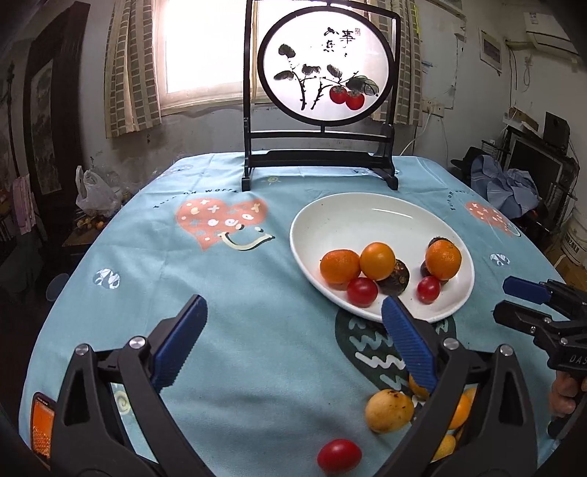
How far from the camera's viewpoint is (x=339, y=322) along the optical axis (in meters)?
0.207

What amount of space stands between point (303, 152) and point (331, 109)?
0.124 m

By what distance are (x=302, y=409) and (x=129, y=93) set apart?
1255mm

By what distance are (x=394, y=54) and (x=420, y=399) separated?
2.053 ft

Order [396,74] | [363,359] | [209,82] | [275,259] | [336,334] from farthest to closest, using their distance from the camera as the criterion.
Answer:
[209,82]
[396,74]
[275,259]
[336,334]
[363,359]

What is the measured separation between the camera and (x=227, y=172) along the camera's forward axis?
53.8 cm

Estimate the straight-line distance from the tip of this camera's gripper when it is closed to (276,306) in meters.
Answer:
0.105

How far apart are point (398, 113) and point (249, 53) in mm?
796

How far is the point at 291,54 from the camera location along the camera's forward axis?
0.381m

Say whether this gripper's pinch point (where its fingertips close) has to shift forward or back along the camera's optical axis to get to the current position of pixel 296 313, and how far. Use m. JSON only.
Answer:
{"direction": "forward", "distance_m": 0.089}

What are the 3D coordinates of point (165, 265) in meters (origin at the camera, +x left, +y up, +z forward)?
(0.167, -0.043, 0.259)

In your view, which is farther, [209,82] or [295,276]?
[209,82]

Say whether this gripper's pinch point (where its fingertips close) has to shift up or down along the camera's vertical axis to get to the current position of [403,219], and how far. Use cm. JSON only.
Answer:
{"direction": "up", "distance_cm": 5.7}

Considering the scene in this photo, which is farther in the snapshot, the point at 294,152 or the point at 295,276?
the point at 294,152

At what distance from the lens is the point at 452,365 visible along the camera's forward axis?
0.051 m

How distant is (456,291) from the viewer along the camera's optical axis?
0.709 feet

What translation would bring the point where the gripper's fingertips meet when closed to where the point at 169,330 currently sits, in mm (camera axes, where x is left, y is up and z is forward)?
(49, -4, -56)

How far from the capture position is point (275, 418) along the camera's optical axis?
0.132 metres

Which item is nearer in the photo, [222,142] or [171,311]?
[171,311]

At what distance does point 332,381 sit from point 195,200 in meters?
0.362

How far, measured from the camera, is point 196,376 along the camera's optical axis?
155mm

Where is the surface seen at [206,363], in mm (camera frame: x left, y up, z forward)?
(78, -117, 167)

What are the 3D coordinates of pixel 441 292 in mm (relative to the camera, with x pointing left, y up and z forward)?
(-184, -74, 230)

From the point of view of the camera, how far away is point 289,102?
17.69 inches

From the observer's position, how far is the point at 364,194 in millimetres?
376

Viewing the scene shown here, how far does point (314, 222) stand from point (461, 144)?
1.432 meters

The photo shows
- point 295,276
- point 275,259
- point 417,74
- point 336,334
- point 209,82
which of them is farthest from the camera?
point 209,82
